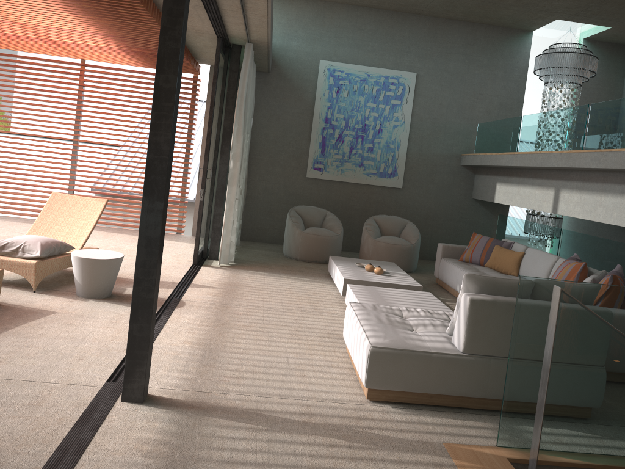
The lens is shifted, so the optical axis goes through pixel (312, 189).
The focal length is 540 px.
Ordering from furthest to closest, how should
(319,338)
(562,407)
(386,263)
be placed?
(386,263)
(319,338)
(562,407)

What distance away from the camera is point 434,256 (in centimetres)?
974

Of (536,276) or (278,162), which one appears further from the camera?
(278,162)

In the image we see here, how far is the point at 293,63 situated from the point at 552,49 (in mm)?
4409

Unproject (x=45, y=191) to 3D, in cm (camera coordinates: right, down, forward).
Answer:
(-455, 4, 920)

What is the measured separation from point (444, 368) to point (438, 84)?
701 cm

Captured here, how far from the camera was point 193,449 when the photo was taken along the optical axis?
2.64m

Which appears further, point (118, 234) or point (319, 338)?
point (118, 234)

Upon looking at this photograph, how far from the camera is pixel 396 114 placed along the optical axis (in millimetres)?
9523

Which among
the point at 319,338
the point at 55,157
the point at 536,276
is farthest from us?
the point at 55,157

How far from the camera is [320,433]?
2.95m

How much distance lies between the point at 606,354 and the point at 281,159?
6.90 m

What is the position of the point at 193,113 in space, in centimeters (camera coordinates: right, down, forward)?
(-206, -131, 933)

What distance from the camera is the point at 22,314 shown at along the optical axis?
4349mm

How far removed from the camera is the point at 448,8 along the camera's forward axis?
897cm

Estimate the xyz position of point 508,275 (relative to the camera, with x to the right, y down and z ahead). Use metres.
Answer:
(2.46, 1.07, 6.75)

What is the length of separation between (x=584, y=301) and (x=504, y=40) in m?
7.61

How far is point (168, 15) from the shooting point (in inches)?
116

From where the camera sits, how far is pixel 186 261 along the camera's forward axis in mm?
7227

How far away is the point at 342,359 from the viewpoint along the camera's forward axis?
13.5ft

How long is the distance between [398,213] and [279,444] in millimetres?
7131

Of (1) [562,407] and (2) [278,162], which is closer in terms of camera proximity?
(1) [562,407]

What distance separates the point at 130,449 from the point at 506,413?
2016 millimetres
